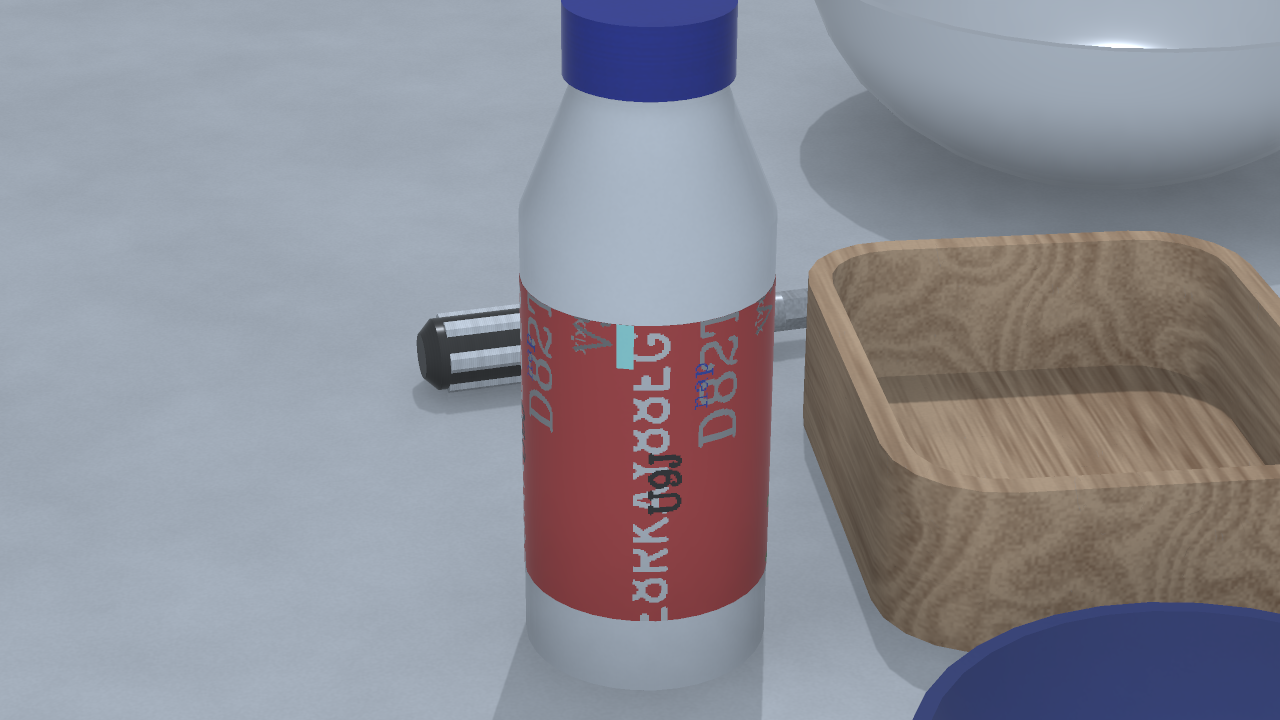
Please report the distance between the lens and the bottle located at (646, 353). Use millimeters.
Answer: Roughly 405 mm from the viewpoint.
Tell me the distance from the viewpoint to the tray located at (1047, 403). Use millimeters.
Answer: 533 mm from the camera.
If I drew a straight line from the tray located at (1047, 403) to the bottle located at (646, 353), how long would it be? Use millimeters.
Answer: Close to 157 mm.
Depth to the spot at pixel (955, 264), please. Use millimeters.
Answer: Depth: 534 mm.
What's the distance to the spot at pixel (290, 430) from the camera position? Use millimeters.
Answer: 526 mm or so.
Would the spot at pixel (939, 394) be more than 1000 mm from the camera in this shot?
Answer: No
